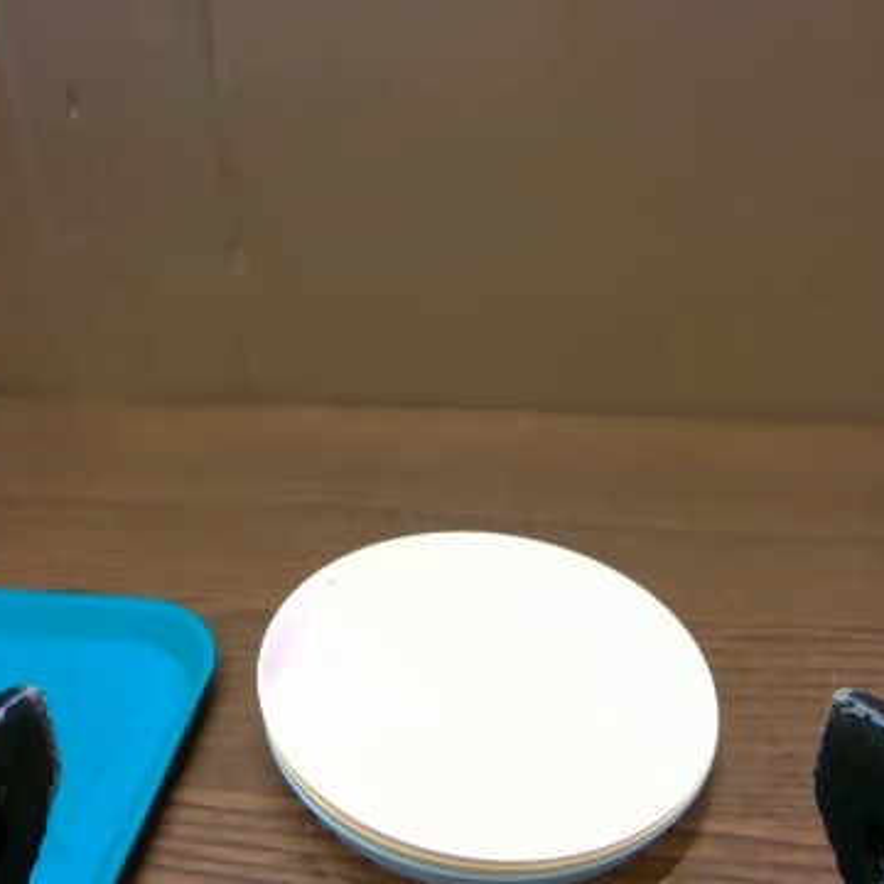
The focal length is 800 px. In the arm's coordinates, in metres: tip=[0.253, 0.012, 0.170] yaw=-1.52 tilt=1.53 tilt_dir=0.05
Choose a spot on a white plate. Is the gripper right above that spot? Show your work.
White plate: pixel (492, 701)
Going straight down, the gripper lands: below the picture
Error right in the picture ≈ 0.024 m
Error up in the picture ≈ 0.171 m
Picture right, in the arm's axes = (cos(yaw), sin(yaw)) = (cos(-1.52), sin(-1.52)) = (0.051, -0.999)
Picture up, in the arm's axes = (-sin(yaw), cos(yaw)) = (0.999, 0.051)
Move = error right · picture right + error up · picture up = 0.024 · (0.051, -0.999) + 0.171 · (0.999, 0.051) = (0.172, -0.015) m
New position = tip + move = (0.253, 0.012) + (0.172, -0.015) = (0.425, -0.003) m
Distance to move = √(0.172² + (-0.015)²) = 0.173 m
Lined up (within 0.02 m)? 0.173 ≥ 0.02, so no
